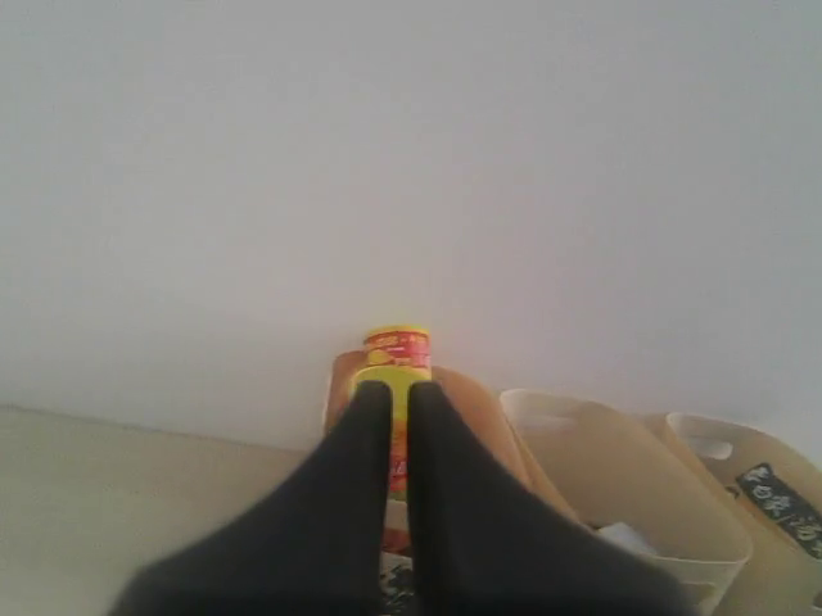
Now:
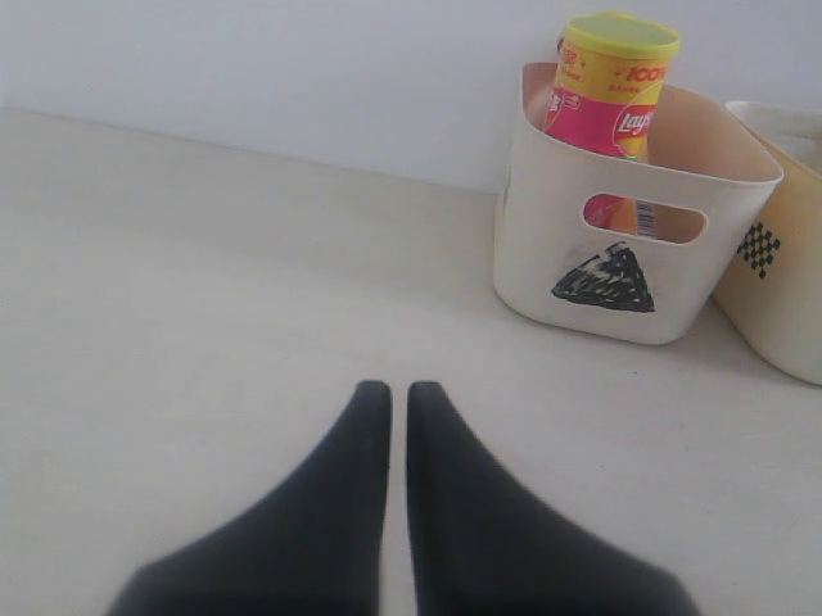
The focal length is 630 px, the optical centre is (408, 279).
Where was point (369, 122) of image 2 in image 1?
[195, 392]
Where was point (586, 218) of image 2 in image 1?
hidden
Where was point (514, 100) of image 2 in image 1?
[331, 378]
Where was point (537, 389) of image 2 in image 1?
out of view
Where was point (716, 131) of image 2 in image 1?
[492, 426]
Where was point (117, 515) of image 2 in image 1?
out of view
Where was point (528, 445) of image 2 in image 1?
out of view
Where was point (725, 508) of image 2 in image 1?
out of view
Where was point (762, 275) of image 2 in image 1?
hidden
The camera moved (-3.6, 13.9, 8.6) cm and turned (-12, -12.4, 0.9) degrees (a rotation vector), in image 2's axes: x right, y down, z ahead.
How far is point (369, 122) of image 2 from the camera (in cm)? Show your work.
In image 1: (195, 392)
Lens distortion: small
With the camera's turn undone = (195, 392) rotated by (12, 12.4, -0.9) degrees = (342, 258)
Parallax in y = 258 - 122 = 136 px
Pixels from centre = 258 - 279 = -21 px
Depth = (focal length × move down - pixels from centre × move ahead) / parallax = (630 × 13.9 - (-21) × 8.6) / 136 = (8757 - (-180.6)) / 136 = 8937.6 / 136 = 65.7 cm
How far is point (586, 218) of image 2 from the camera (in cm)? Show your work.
In image 1: hidden, so can't triangulate
Depth by eye ≈ 43.4 cm
